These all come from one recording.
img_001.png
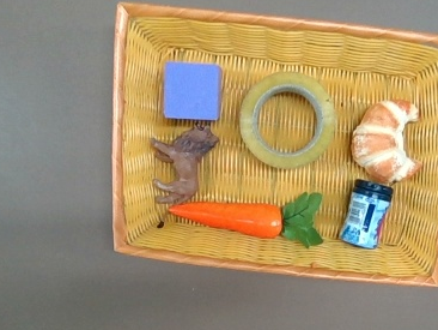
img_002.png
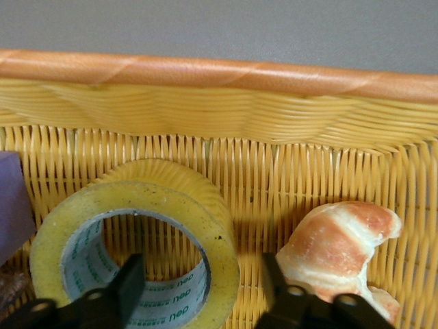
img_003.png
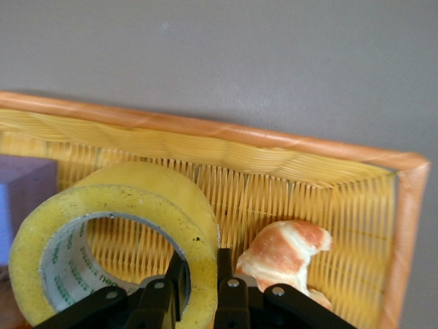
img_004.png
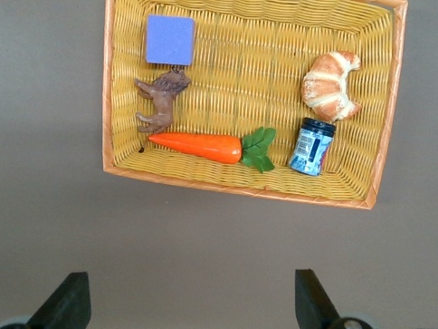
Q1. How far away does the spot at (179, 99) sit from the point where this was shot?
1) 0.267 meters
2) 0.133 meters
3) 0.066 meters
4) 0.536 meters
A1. 4

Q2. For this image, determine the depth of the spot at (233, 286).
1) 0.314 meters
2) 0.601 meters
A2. 2

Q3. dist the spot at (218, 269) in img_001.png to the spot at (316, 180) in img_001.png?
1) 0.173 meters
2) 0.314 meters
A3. 1

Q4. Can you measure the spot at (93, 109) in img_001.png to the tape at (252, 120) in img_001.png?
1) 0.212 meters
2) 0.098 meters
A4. 1

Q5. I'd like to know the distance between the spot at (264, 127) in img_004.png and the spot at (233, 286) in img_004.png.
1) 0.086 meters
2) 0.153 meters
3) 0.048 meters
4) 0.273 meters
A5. 4

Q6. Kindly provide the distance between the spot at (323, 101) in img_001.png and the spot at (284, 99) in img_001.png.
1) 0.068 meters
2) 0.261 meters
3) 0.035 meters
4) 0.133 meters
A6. 1

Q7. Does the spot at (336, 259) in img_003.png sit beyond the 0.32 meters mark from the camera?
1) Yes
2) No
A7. 2

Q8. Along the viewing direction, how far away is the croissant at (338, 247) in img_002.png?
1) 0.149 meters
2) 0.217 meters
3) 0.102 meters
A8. 1

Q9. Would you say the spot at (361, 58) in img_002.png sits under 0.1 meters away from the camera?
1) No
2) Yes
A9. 1

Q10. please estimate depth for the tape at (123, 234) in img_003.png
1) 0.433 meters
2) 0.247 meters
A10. 2

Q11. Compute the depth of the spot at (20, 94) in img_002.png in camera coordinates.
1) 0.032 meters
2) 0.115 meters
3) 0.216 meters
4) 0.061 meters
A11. 2

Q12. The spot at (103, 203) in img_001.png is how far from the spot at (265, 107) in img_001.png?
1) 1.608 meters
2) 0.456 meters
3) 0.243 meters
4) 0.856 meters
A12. 3

